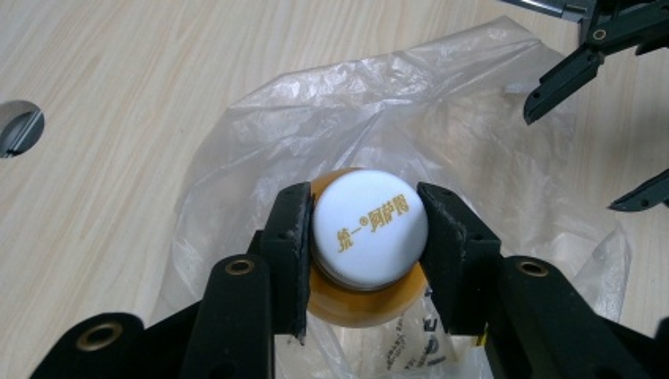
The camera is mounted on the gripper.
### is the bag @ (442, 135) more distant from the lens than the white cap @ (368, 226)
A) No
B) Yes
B) Yes

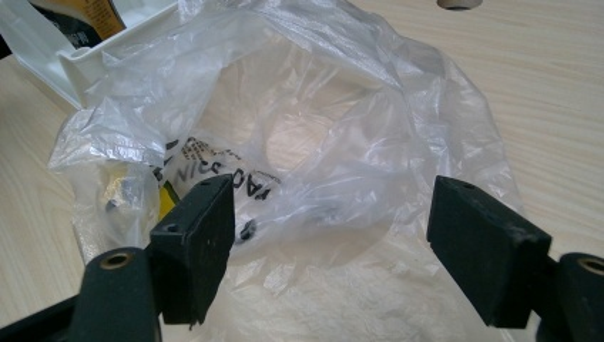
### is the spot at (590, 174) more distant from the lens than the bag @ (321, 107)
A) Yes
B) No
B) No

